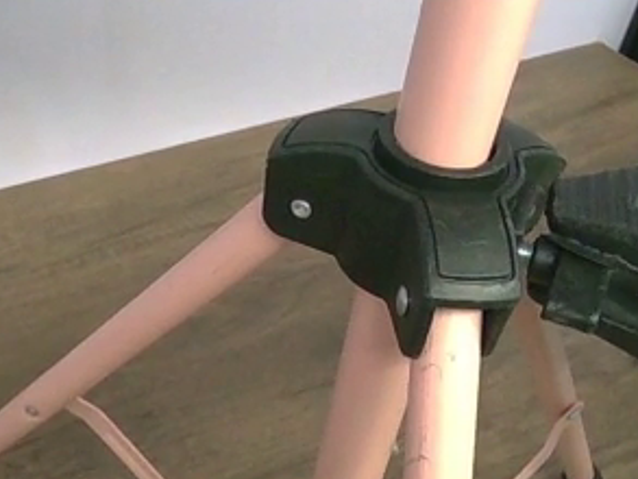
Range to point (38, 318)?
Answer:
50.1 cm
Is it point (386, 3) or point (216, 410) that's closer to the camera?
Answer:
point (216, 410)
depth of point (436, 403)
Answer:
16.0 cm
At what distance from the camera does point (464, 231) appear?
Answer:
16.1 cm
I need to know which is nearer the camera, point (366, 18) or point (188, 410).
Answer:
point (188, 410)
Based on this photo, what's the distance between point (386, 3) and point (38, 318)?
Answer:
38.6 cm
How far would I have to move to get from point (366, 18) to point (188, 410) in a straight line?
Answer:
38.2 cm
